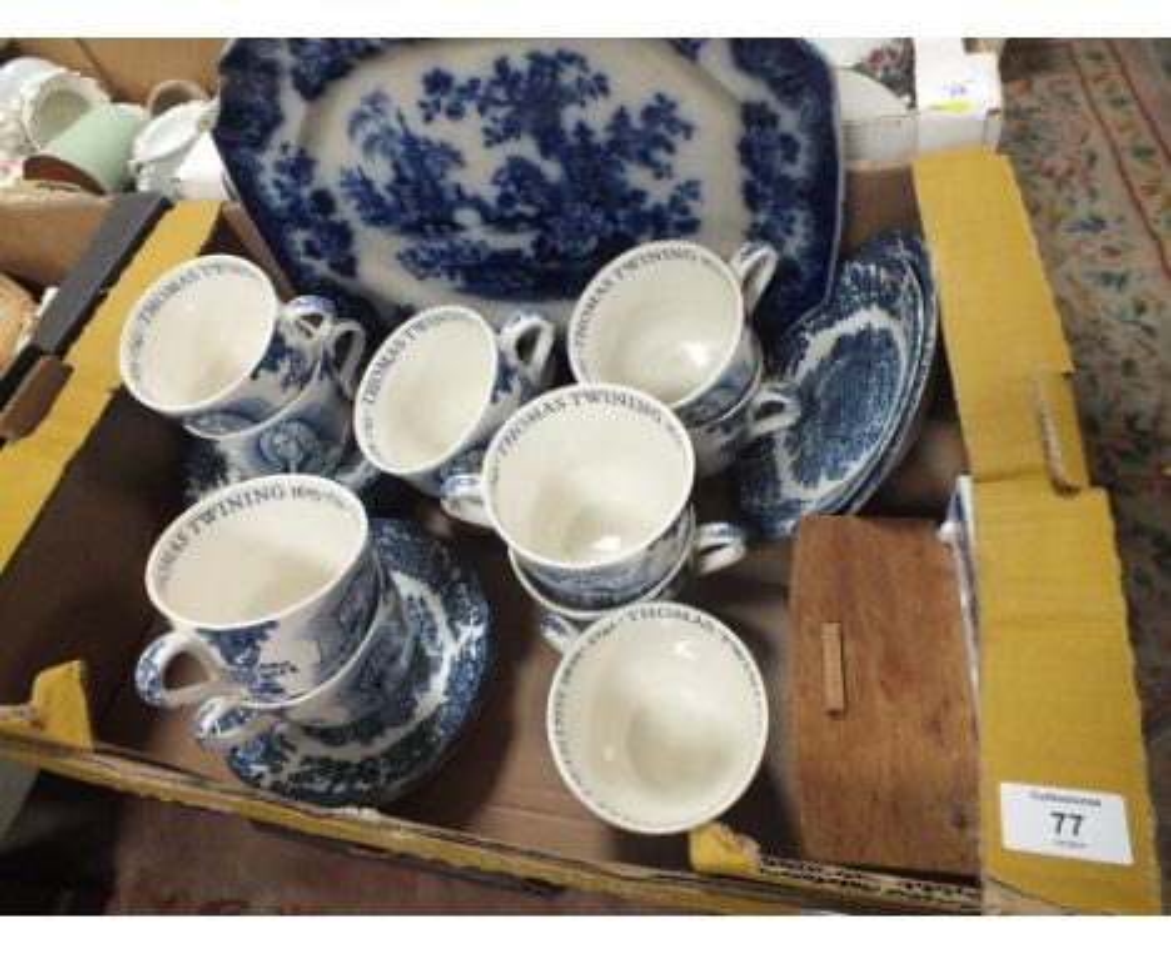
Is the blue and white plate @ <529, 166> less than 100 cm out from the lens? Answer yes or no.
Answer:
yes
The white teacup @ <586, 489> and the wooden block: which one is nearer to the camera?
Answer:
wooden block
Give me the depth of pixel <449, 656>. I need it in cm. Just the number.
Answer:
69.9
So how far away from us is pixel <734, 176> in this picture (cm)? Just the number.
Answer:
66.7
